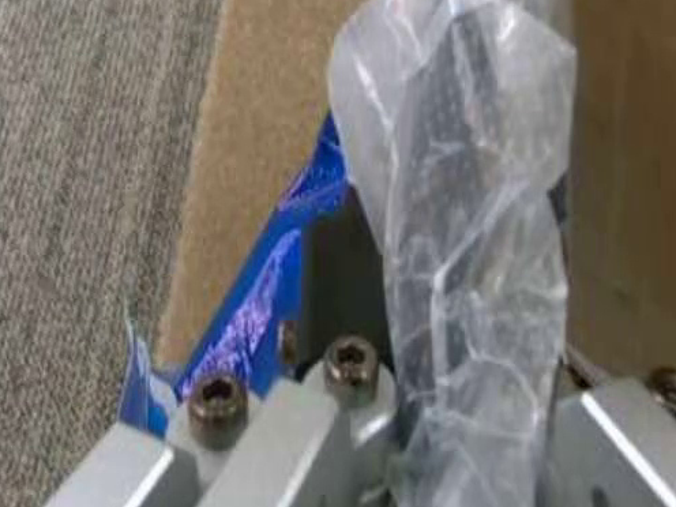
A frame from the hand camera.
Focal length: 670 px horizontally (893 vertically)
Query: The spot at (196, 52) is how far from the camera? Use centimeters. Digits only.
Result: 48.9
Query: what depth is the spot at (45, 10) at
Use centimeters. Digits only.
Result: 48.2
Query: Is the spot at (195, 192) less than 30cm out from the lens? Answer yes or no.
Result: no
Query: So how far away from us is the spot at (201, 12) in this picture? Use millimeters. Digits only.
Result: 499
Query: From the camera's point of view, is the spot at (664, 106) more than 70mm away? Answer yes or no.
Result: yes
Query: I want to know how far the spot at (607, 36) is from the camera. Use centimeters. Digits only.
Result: 11.7
